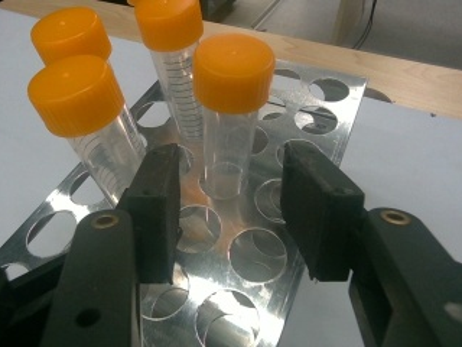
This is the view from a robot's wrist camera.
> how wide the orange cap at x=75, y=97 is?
2.0 cm, roughly.
